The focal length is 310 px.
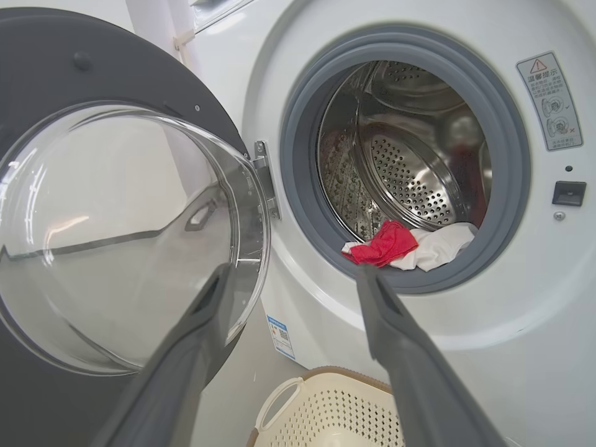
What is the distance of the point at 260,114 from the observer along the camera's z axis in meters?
0.498

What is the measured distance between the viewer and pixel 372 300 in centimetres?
8.4

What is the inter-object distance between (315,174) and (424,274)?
25.3 centimetres

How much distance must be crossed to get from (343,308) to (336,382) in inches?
5.39

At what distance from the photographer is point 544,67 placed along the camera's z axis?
257 mm

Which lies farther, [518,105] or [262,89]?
[262,89]

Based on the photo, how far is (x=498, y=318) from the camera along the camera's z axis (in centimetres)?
35.2

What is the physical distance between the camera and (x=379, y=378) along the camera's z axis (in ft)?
1.678

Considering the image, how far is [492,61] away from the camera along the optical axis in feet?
0.917

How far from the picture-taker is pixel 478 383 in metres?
0.383

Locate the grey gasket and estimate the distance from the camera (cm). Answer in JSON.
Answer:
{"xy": [300, 204], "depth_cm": 51.5}

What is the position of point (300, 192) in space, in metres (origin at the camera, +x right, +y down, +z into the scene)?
(0.002, -0.051, 0.516)

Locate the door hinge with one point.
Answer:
[266,180]

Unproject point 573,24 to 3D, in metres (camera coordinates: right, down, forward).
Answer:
(0.202, -0.146, 0.229)

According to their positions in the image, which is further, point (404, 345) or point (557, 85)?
point (557, 85)

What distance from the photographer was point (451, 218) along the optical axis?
2.342ft

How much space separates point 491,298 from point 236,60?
0.471 metres

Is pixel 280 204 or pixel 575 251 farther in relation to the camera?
pixel 280 204

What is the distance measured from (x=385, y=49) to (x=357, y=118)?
46.6 centimetres
